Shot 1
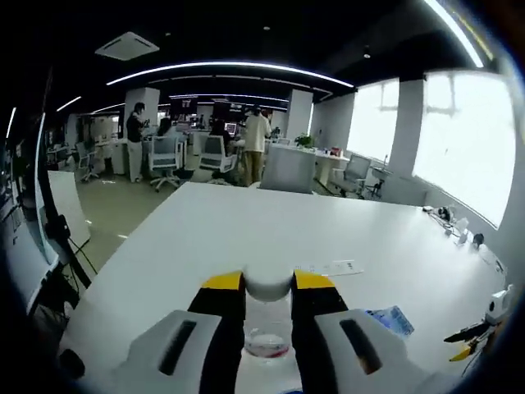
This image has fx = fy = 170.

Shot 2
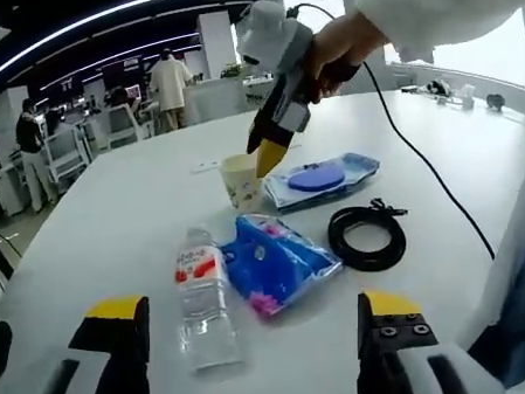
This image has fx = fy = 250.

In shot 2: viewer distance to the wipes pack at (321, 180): 1.4 ft
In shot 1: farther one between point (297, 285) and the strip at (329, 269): the strip at (329, 269)
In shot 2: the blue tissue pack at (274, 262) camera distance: 0.9 ft
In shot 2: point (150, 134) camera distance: 8.9 ft
